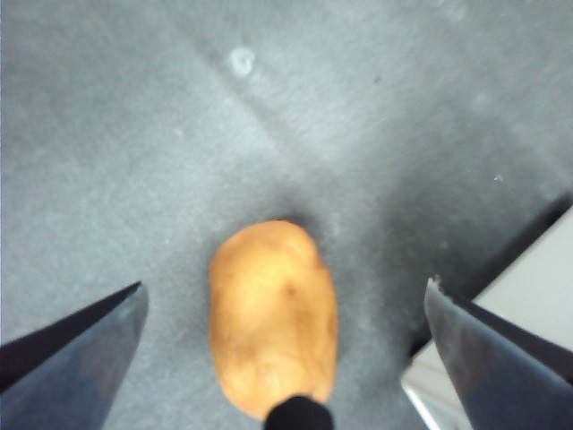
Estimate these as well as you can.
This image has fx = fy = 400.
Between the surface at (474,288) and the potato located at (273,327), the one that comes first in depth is the potato located at (273,327).
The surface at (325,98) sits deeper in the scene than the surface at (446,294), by 12.8cm.
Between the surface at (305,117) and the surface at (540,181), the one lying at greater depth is the surface at (540,181).
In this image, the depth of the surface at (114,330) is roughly 10.5cm.
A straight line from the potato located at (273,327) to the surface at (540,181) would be 23.9cm long.
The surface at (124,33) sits 21.9cm from the camera.
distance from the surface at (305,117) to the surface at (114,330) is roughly 17.4cm
